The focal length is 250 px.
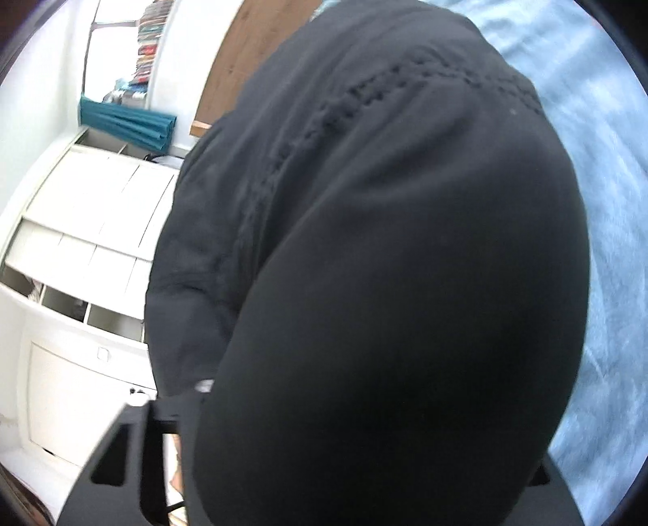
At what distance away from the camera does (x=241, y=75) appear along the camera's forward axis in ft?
3.500

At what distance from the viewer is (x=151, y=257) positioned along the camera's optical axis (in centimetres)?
118.9

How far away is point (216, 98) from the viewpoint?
1.192 m

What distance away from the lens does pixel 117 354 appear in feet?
3.759

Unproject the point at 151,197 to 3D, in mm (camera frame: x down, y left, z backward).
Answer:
(-488, 1103, -1308)

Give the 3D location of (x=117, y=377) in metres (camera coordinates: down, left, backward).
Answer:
(0.684, 1.306, -1.097)

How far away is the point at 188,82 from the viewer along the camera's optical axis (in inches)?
42.33

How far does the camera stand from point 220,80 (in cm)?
108.3

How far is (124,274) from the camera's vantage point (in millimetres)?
1075

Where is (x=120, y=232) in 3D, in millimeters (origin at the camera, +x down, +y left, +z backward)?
(-235, 1185, -1118)

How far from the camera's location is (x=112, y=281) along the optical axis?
1023mm

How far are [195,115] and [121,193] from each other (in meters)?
0.722

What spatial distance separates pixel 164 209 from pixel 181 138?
0.626 m

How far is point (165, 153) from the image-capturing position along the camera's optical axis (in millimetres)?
1513
